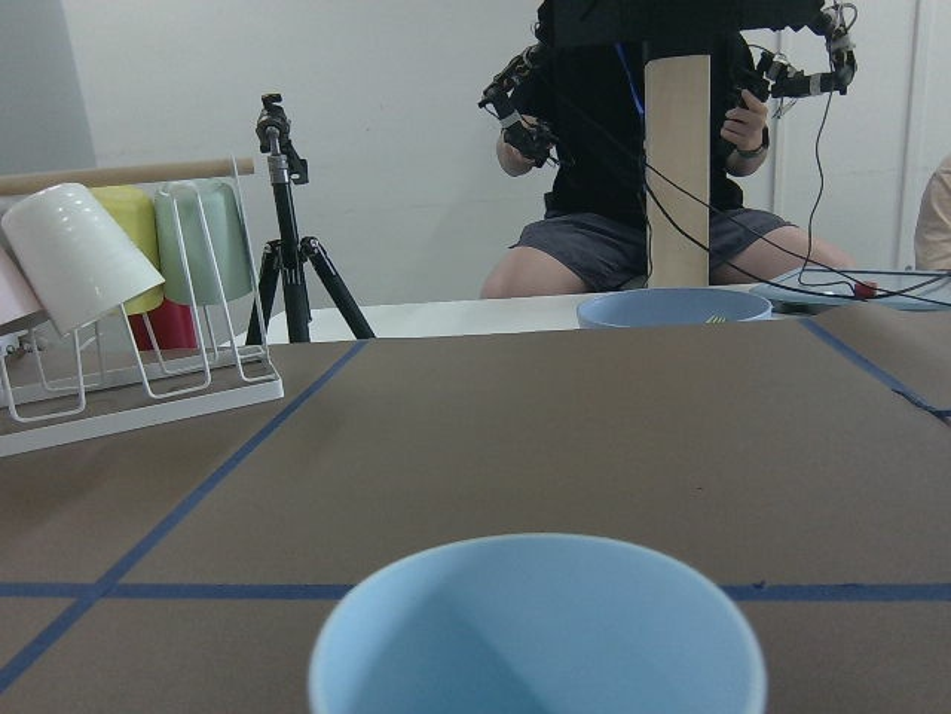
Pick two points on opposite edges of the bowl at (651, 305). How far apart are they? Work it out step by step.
True size ~ 19.7 cm
Edge pixels: (577, 311), (768, 300)
Size in the image = sqrt((768 - 577)**2 + (311 - 300)**2) = 191 px
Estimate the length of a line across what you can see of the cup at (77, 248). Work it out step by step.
True size ~ 8.7 cm
Edge pixels: (43, 190), (112, 308)
Size in the image = sqrt((112 - 43)**2 + (308 - 190)**2) = 137 px
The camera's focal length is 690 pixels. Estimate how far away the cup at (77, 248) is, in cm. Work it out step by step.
Depth = focal length * true size / size in the image = 690 * 8.7 / 137 = 43.8 cm
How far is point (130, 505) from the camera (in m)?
0.366
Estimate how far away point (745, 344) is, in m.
0.547
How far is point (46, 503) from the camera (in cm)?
37.6
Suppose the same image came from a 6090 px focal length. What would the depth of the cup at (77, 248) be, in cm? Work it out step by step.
Depth = focal length * true size / size in the image = 6090 * 8.7 / 137 = 386.7 cm
